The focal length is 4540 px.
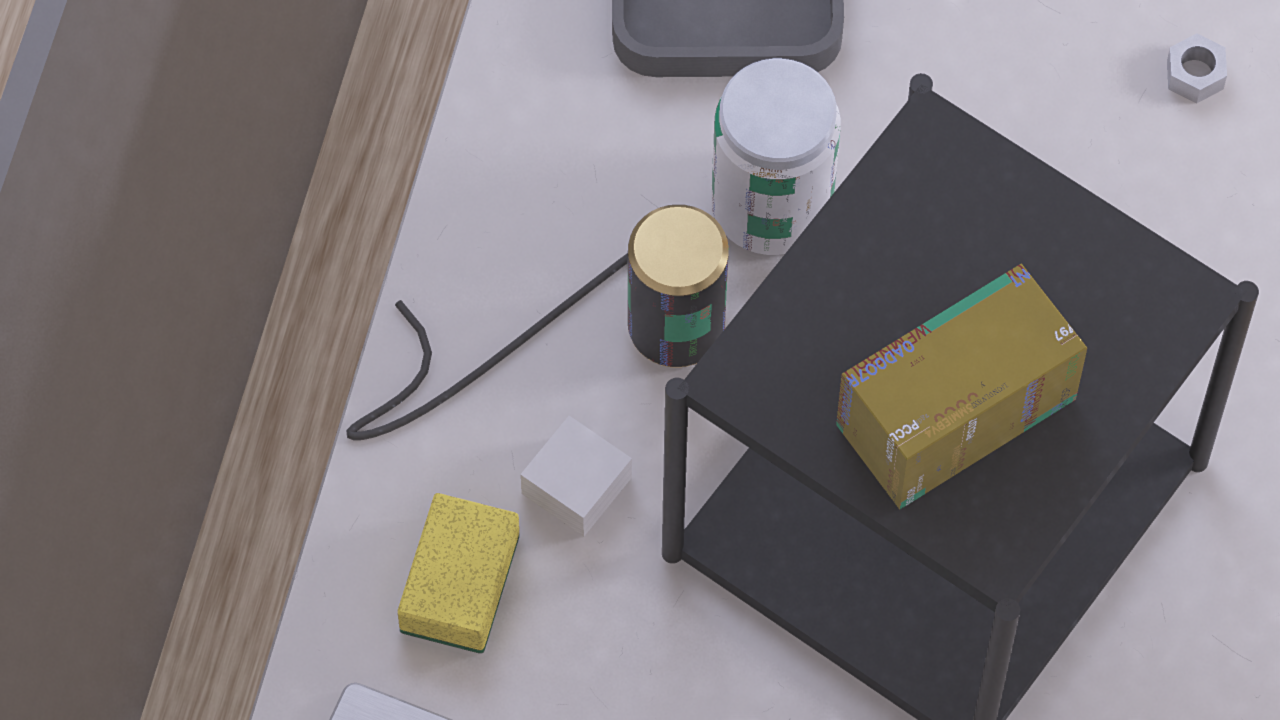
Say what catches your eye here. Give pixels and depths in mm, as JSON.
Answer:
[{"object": "nut", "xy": [1202, 54], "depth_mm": 3150}, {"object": "box", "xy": [960, 386], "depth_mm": 2679}]

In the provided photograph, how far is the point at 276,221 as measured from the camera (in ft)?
12.673

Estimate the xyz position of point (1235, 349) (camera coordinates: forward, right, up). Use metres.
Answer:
(2.851, 0.374, 0.007)

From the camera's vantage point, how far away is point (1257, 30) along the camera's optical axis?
317.0 centimetres

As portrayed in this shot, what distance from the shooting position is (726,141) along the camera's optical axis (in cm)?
298.8

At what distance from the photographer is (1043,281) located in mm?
2793

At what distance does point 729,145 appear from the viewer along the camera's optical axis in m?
2.986

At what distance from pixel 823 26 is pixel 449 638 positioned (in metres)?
0.527

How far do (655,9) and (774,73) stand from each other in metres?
0.200

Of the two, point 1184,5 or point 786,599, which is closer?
point 786,599

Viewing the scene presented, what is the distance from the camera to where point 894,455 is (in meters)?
2.677

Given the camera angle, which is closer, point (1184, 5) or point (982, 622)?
point (982, 622)

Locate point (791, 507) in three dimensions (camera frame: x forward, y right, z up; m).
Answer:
(3.000, 0.100, -0.098)

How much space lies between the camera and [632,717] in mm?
2956

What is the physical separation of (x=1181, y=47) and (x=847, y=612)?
1.581 feet

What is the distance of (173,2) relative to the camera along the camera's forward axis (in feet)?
10.746

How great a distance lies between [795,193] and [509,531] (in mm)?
294

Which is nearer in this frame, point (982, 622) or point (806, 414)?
point (806, 414)
